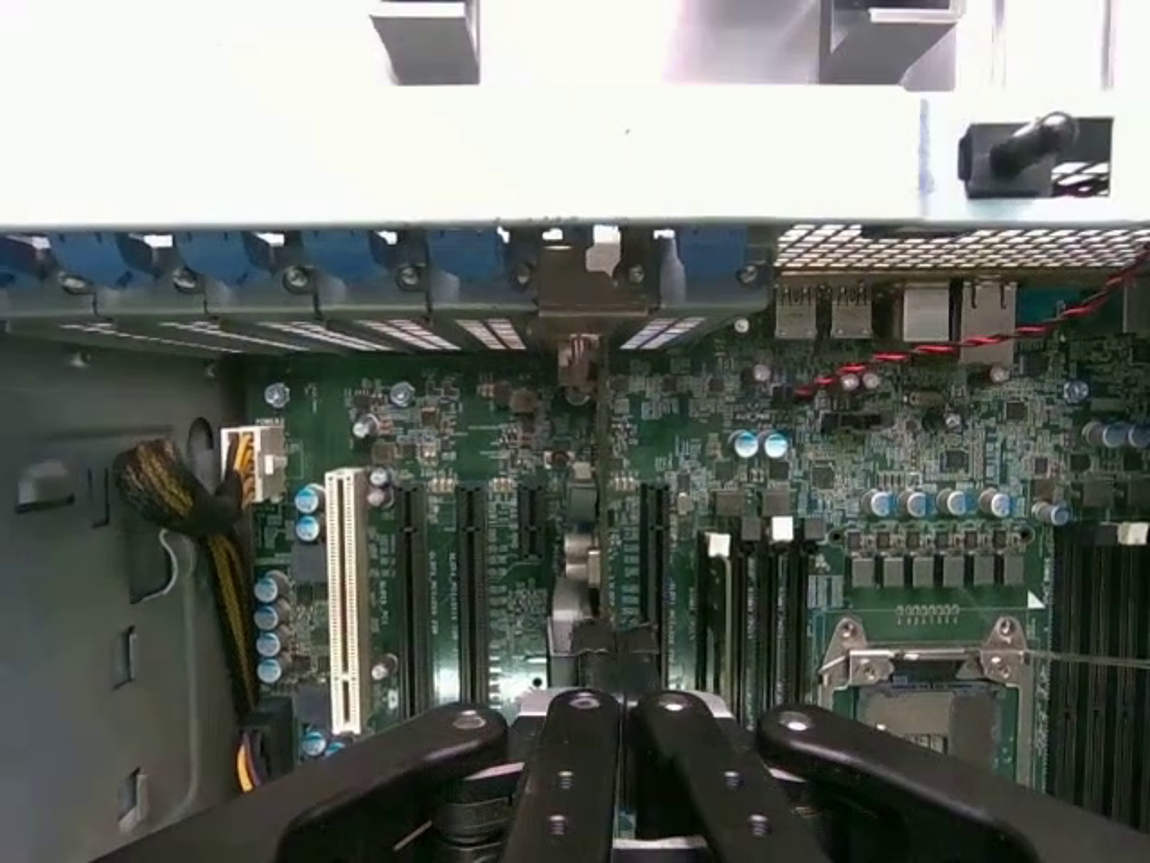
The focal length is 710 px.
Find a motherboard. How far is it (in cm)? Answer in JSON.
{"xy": [840, 547], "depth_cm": 24.1}
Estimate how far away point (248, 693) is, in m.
0.236
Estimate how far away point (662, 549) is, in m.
0.234
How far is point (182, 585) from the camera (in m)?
0.207
